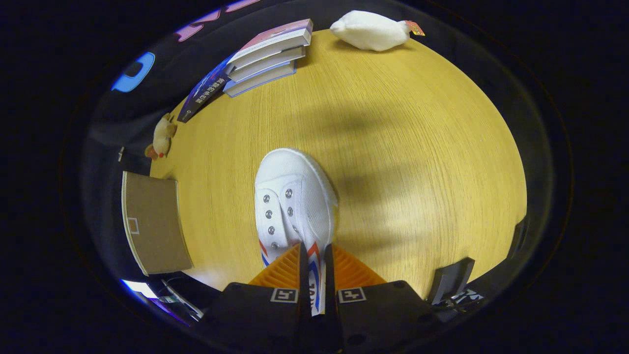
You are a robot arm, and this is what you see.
Please compute the straight-line distance between the dark book located at <204, 91> and the wooden table located at <403, 147>. Give it in centimetres.
45.5 centimeters
Please compute the straight-line distance between the white canvas shoe located at <295, 201> and the surface at <303, 113>. Give it in centimetres.
15.4 centimeters
Please compute the straight-line distance between the surface at <200, 186> and the surface at <410, 239>. Give it in centimetres.
37.6 centimeters
Please compute the straight-line distance between the surface at <414, 186> and the surface at <320, 67>. Give it in centimetres.
27.8 centimeters
Please compute the straight-line distance between the surface at <319, 108> and the surface at <307, 79>. Give it in centimetres.
8.9 centimeters
does the dark book located at <204, 91> sit closer to the lens than the white canvas shoe located at <295, 201> does
no
When you look at this picture and think about how far things are from the camera, which would you say is nearer, the surface at <320, 67> or the wooden table located at <403, 147>?
the wooden table located at <403, 147>
